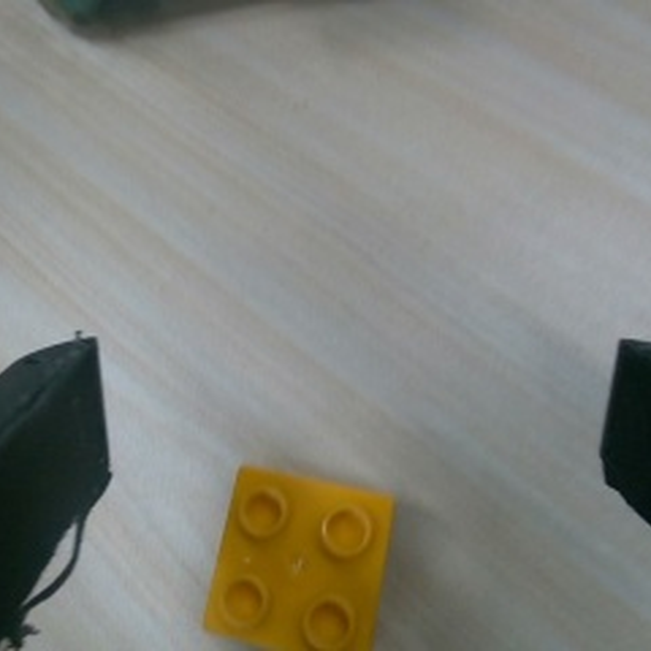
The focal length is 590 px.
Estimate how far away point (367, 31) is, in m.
0.171
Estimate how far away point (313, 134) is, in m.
0.163
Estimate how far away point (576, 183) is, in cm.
14.7
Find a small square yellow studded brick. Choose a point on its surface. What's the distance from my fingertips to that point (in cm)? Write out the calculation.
Where the fingertips would meet: pixel (349, 359), depth ≈ 11.2 cm
Small square yellow studded brick: pixel (302, 570), depth ≈ 11.0 cm
Ahead = object depth − fingertip depth = 11.0 − 11.2 = -0.2 cm
Right of the fingertips ≈ -0.9 cm
Down from the fingertips ≈ 4.0 cm
Straight-line distance = √(ahead² + right² + down²) = √((-0.2)² + (-0.9)² + 4.0²) = 4.1 cm
